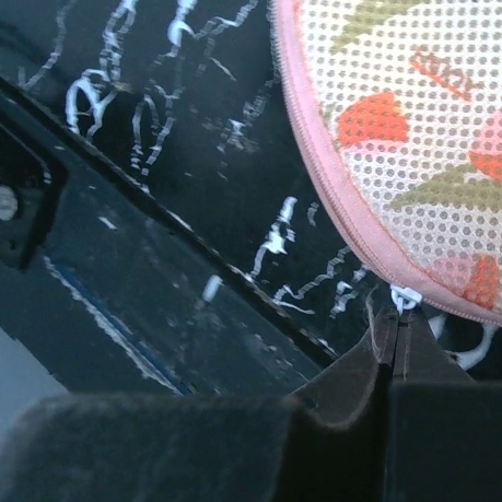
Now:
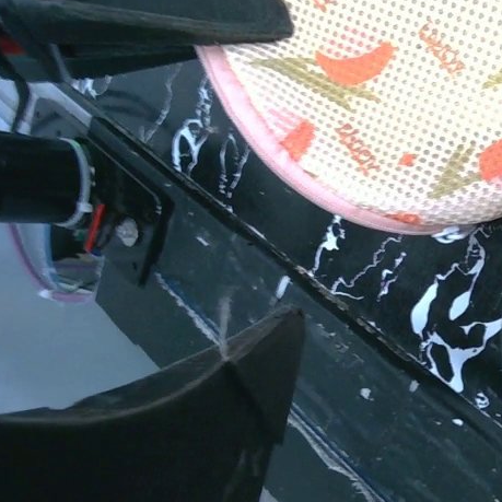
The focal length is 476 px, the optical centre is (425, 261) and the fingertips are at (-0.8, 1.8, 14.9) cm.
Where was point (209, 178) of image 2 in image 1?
[117, 147]
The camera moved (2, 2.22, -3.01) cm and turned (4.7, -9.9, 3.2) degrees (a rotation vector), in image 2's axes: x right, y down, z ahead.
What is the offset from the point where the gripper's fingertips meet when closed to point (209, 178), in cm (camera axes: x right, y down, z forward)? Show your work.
Match in image 1: (117, 147)
Lens distortion: small
Without the rotation = (117, 147) rotated by (-4.7, 9.9, -3.2) degrees = (222, 209)
Parallax in y = 209 − 178 = 31 px
Pixels from centre = 209 − 261 = -52 px
Depth = (focal length × move down − pixels from centre × move ahead) / parallax = (476 × 2.22 − (-52) × (-3.01)) / 31 = (1056.72 − 156.52) / 31 = 900.2 / 31 = 29.0 cm
Right of the camera = (x − centre x) × depth / focal length = (209 − 425) × 29.0 / 476 = -13.2 cm
Down from the camera = (y − centre y) × depth / focal length = (178 − 261) × 29.0 / 476 = -5.1 cm
From the fingertips = (right, down, depth) − fingertips = (-13.2, -5.1, 29.0) − (-0.8, 1.8, 14.9) = (-12.4, -6.9, 14.1) cm
Would the fingertips close on that exact spot? no
